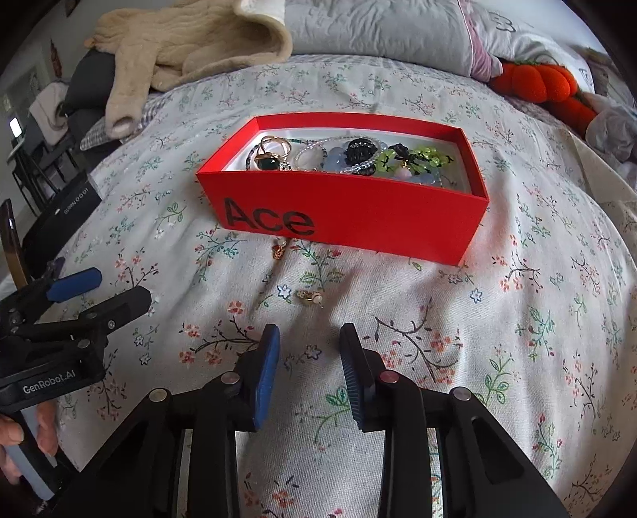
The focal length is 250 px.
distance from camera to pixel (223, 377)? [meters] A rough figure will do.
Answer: 0.08
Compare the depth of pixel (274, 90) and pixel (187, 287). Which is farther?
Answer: pixel (274, 90)
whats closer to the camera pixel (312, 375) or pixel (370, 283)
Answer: pixel (312, 375)
